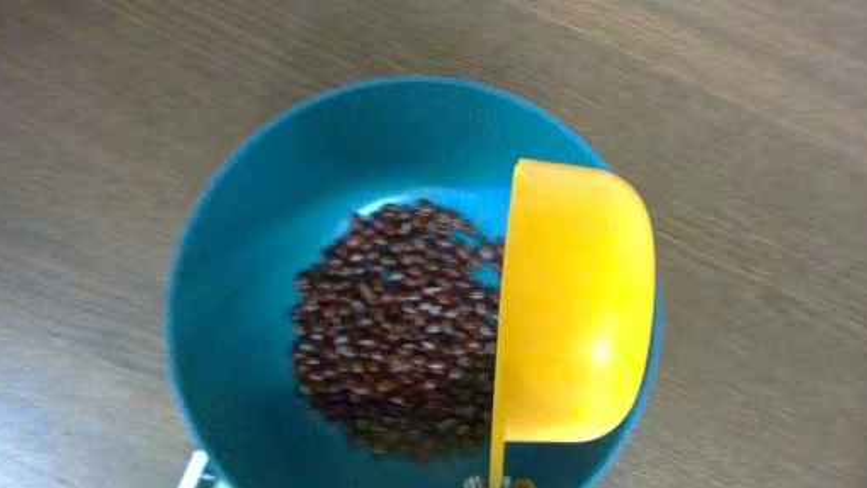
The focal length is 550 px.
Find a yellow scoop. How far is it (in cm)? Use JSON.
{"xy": [577, 296], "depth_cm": 9.6}
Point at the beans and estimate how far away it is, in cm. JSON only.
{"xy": [393, 347], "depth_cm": 24.3}
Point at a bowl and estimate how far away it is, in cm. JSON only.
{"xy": [223, 289], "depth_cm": 20.8}
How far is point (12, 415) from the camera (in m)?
0.273
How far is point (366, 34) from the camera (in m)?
0.316
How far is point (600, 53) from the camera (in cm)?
32.2
